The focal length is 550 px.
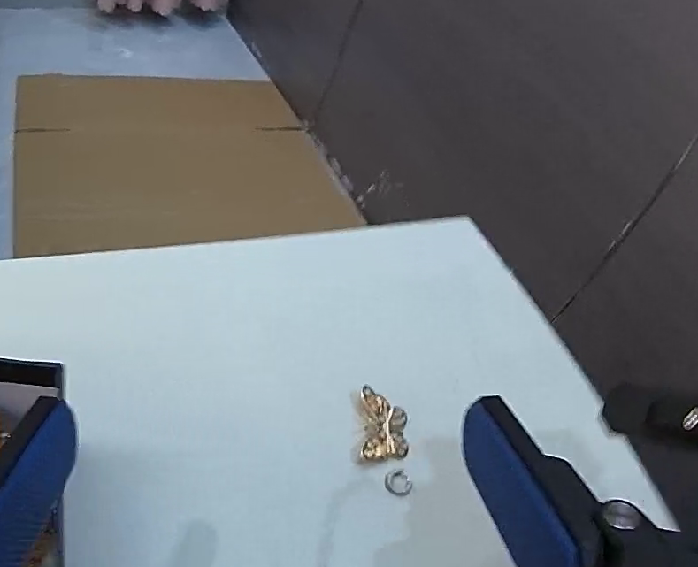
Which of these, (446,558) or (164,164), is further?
(164,164)

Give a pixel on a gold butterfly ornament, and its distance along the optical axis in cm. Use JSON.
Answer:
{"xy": [381, 423], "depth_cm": 27.1}

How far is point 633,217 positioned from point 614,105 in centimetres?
14.9

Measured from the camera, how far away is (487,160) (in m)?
0.849

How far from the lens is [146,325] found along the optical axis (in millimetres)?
260

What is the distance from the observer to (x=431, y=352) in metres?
0.322

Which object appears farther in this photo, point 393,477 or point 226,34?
point 226,34

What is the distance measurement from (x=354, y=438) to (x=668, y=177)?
56.5 cm

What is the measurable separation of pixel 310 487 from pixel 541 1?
0.759 meters

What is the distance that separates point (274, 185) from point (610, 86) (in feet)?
2.280

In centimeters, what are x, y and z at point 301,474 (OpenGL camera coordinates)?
(-2.0, -8.9, -24.1)

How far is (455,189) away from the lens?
0.917m

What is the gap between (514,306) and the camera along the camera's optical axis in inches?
14.88

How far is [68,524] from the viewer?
182 mm

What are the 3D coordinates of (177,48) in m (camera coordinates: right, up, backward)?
(-0.472, 0.668, -1.386)

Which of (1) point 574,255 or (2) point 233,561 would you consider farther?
(1) point 574,255

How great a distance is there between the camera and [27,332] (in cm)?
22.8

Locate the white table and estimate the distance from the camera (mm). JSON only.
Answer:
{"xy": [226, 334], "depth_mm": 277}

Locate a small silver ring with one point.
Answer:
(395, 483)

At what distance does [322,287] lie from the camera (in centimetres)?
32.5
